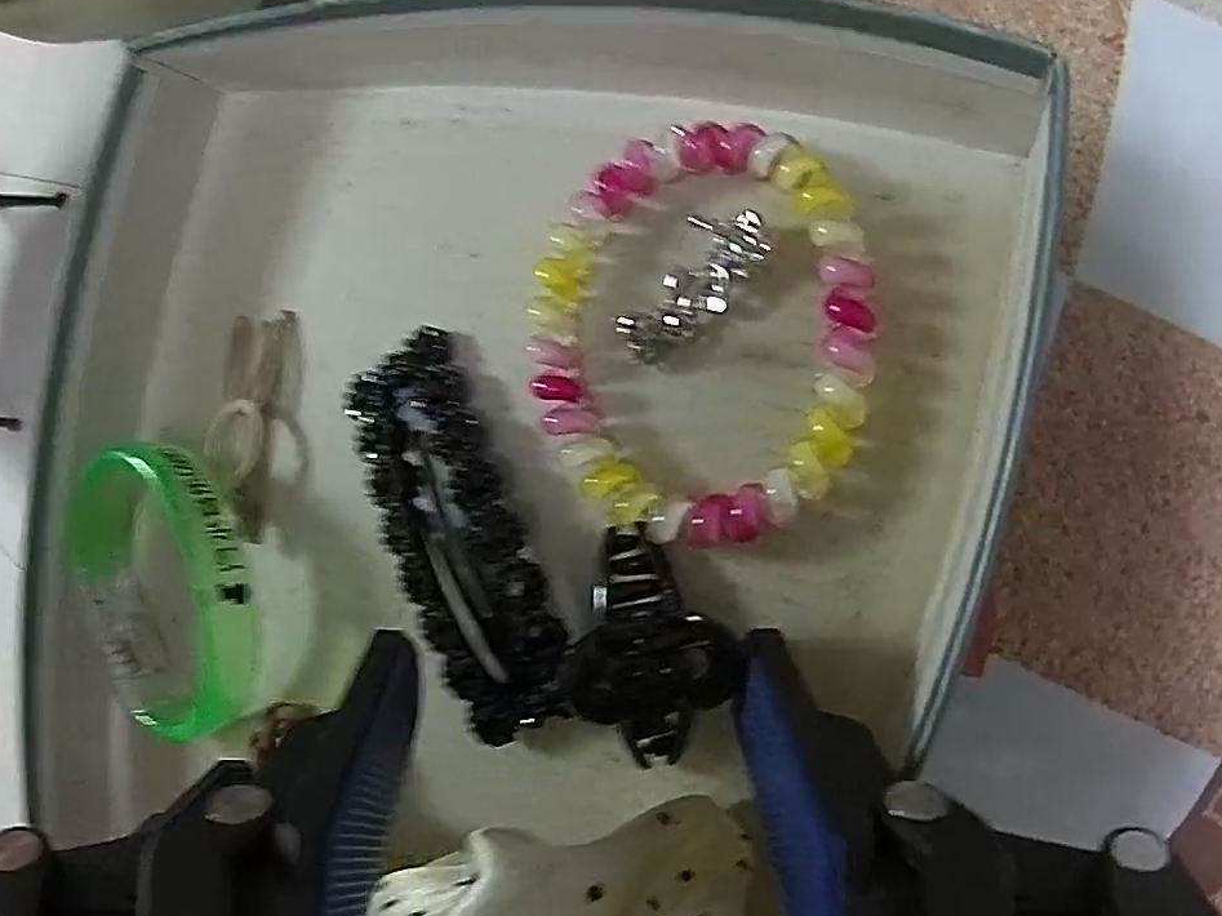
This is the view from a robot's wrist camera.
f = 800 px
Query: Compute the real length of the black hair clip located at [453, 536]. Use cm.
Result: Approximately 7.8 centimetres
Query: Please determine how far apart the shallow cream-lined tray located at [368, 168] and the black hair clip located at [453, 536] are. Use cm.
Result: Approximately 8.7 centimetres
